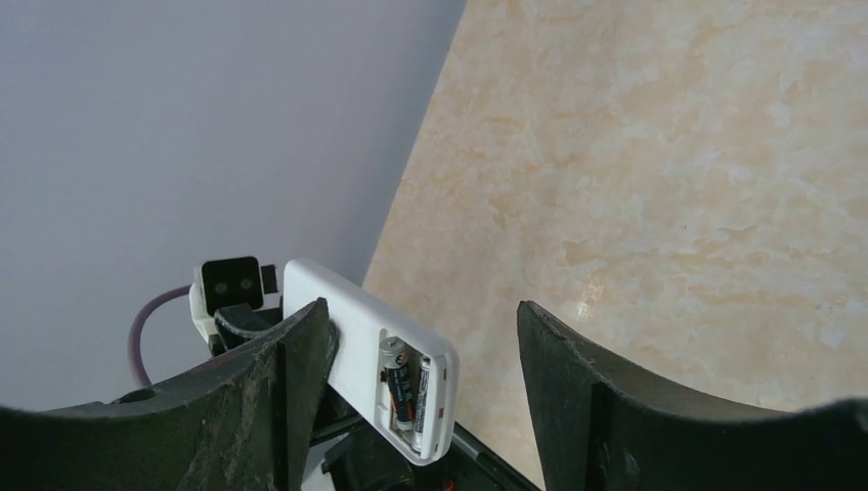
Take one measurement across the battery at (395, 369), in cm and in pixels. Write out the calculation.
True size ≈ 4.0 cm
Endpoints: (391, 337), (405, 431)
Size in pixels = √((405 − 391)² + (431 − 337)²) = 95 px
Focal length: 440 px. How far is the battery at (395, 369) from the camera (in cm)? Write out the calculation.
Distance from the camera = focal length × true size / size in pixels = 440 × 4.0 / 95 = 18.5 cm
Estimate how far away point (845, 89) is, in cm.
35.3
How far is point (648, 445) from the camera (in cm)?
6.1
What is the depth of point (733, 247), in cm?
38.3
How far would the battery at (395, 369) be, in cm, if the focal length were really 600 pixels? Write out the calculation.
Distance from the camera = focal length × true size / size in pixels = 600 × 4.0 / 95 = 25.3 cm
